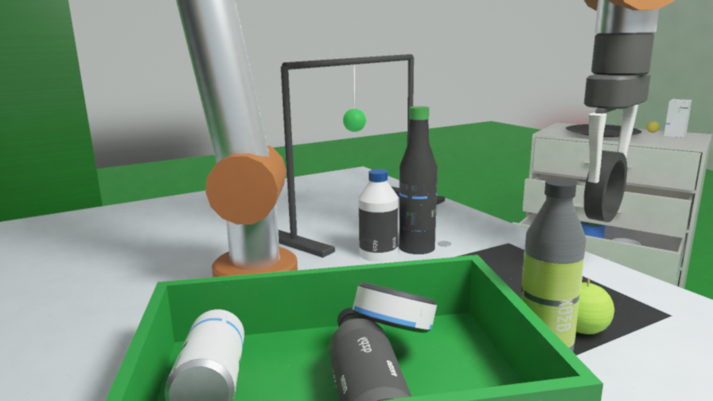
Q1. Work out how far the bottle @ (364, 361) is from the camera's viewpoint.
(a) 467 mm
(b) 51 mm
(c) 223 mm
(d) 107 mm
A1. a

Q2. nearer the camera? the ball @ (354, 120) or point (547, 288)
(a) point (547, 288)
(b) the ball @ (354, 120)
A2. a

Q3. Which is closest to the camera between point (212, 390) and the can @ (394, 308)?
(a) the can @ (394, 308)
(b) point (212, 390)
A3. b

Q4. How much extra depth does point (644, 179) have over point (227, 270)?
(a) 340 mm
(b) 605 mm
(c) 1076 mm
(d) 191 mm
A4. c

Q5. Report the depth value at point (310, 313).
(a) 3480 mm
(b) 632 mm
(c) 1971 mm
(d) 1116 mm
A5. b

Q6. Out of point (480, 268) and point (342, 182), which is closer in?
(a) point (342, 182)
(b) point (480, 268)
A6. b

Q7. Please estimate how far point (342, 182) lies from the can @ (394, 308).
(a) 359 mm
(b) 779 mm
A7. b

